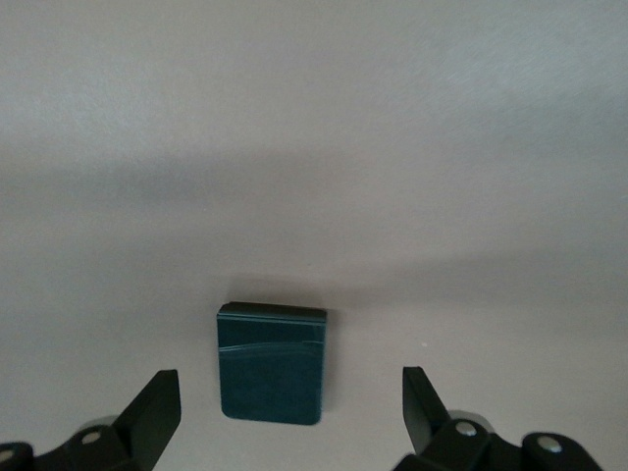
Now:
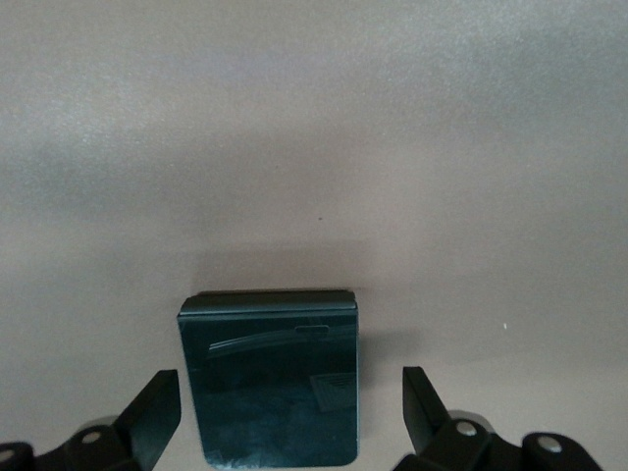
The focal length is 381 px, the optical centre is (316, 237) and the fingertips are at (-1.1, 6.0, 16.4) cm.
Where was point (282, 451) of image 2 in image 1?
[271, 411]
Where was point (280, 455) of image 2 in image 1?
[269, 413]
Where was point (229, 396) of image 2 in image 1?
[242, 369]
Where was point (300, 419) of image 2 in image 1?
[284, 389]
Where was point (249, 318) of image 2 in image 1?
[260, 321]
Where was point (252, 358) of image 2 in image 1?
[259, 347]
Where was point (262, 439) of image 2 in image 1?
[260, 401]
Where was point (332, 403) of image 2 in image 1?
[304, 381]
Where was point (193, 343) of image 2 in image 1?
[224, 333]
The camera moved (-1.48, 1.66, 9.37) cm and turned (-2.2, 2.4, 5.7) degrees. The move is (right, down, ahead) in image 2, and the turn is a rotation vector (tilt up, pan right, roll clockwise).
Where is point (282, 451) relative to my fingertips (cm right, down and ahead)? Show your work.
Same point in image 1: (271, 411)
Lens distortion: small
With the camera's turn undone = (271, 411) rotated by (2.2, -2.4, -5.7) degrees = (272, 399)
Disparity in y = 399 - 451 = -52 px
Pixels from centre = 399 - 237 = 162 px
Depth = (focal length × move down - pixels from centre × move ahead) / disparity = (381 × 1.66 - 162 × 9.37) / (-52) = (632.46 - 1517.94) / (-52) = -885.48 / (-52) = 17.0 cm
Right of the camera = (x - centre x) × depth / focal length = (282 - 316) × 17.0 / 381 = -1.5 cm
Down from the camera = (y - centre y) × depth / focal length = (451 - 237) × 17.0 / 381 = 9.5 cm
From the fingertips = (right, down, depth) - fingertips = (-1.5, 9.5, 17.0) - (-1.1, 6.0, 16.4) = (-0.4, 3.5, 0.6) cm
Would closing now pinch that exact spot? no
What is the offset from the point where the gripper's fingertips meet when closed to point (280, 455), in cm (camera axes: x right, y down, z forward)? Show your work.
Same point in image 1: (269, 413)
Lens distortion: small
With the camera's turn undone = (269, 413) rotated by (2.2, -2.4, -5.7) degrees = (271, 401)
Disparity in y = 401 - 455 = -54 px
Pixels from centre = 401 - 237 = 164 px
Depth = (focal length × move down - pixels from centre × move ahead) / disparity = (381 × 1.66 - 164 × 9.37) / (-54) = (632.46 - 1536.68) / (-54) = -904.22 / (-54) = 16.7 cm
Right of the camera ≈ -1.6 cm
Down from the camera ≈ 9.7 cm
From the fingertips = (right, down, depth) - fingertips = (-1.6, 9.7, 16.7) - (-1.1, 6.0, 16.4) = (-0.5, 3.7, 0.3) cm
Would closing now pinch that exact spot? no
